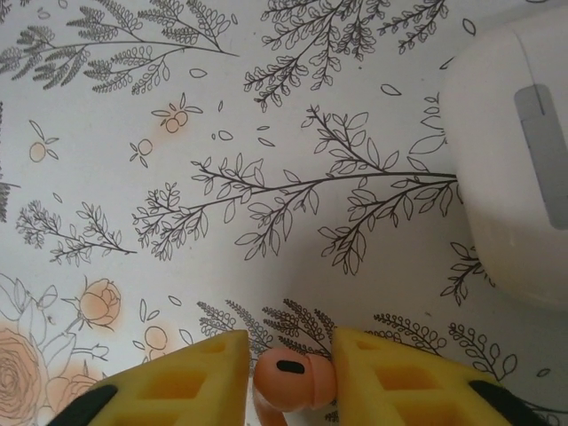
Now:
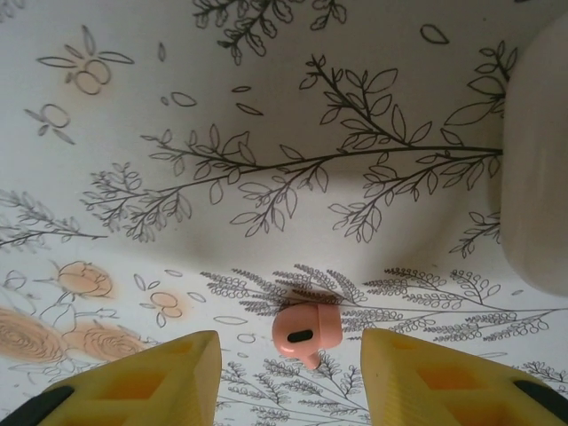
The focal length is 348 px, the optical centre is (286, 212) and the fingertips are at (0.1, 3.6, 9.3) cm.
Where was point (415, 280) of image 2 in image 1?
[410, 336]
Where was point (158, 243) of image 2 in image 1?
[172, 263]
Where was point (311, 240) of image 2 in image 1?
[302, 269]
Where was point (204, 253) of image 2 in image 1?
[206, 277]
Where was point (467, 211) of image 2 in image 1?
[448, 241]
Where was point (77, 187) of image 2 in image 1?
[135, 203]
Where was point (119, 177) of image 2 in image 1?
[165, 195]
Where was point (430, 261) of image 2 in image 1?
[422, 307]
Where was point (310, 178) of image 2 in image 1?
[304, 200]
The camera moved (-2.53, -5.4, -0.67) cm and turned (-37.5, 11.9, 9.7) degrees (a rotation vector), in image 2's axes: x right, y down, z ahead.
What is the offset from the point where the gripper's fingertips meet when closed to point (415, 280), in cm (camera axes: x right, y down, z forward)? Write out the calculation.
In image 1: (410, 336)
Lens distortion: small
With the camera's turn undone = (410, 336) rotated by (37.5, -11.9, -9.7) degrees = (330, 84)
Disparity in y = 84 − 280 = -196 px
Pixels from centre = 84 − 212 = -128 px
Depth = (focal length × move down − pixels from centre × move ahead) / disparity = (348 × (-5.4) − (-128) × (-0.67)) / (-196) = (-1879.2 − 85.76) / (-196) = -1964.96 / (-196) = 10.0 cm
Right of the camera = (x − centre x) × depth / focal length = (415 − 286) × 10.0 / 348 = 3.7 cm
Down from the camera = (y − centre y) × depth / focal length = (280 − 212) × 10.0 / 348 = 2.0 cm
Offset = (right, down, depth) − fingertips = (3.7, 2.0, 10.0) − (0.1, 3.6, 9.3) = (3.6, -1.6, 0.7) cm
Would the fingertips close on that exact spot? maybe
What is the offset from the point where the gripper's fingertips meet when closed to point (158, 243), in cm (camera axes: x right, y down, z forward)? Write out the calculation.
In image 1: (172, 263)
Lens distortion: small
With the camera's turn undone = (172, 263) rotated by (37.5, -11.9, -9.7) degrees = (54, 43)
Disparity in y = 43 − 243 = -200 px
Pixels from centre = 43 − 212 = -169 px
Depth = (focal length × move down − pixels from centre × move ahead) / disparity = (348 × (-5.4) − (-169) × (-0.67)) / (-200) = (-1879.2 − 113.23) / (-200) = -1992.43 / (-200) = 10.0 cm
Right of the camera = (x − centre x) × depth / focal length = (158 − 286) × 10.0 / 348 = -3.7 cm
Down from the camera = (y − centre y) × depth / focal length = (243 − 212) × 10.0 / 348 = 0.9 cm
Offset = (right, down, depth) − fingertips = (-3.7, 0.9, 10.0) − (0.1, 3.6, 9.3) = (-3.8, -2.7, 0.7) cm
Would the fingertips close on that exact spot? no
